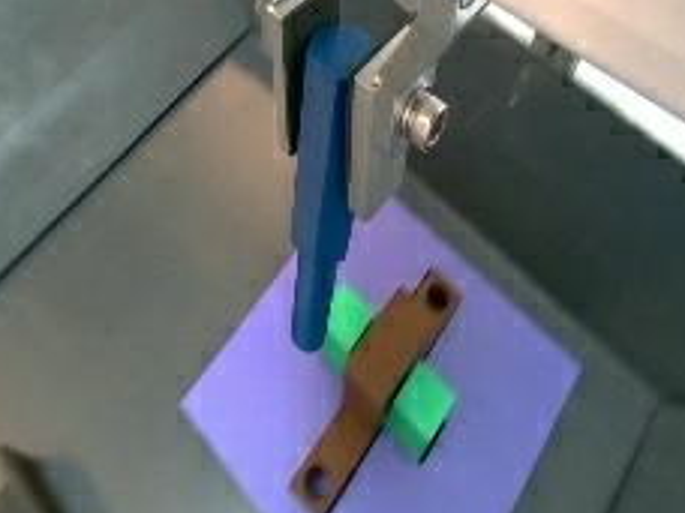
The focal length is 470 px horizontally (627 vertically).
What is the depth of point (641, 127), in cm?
34.6
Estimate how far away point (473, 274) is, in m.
0.409
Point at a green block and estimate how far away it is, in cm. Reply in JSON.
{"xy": [425, 403], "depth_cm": 31.6}
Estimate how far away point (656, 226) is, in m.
0.364
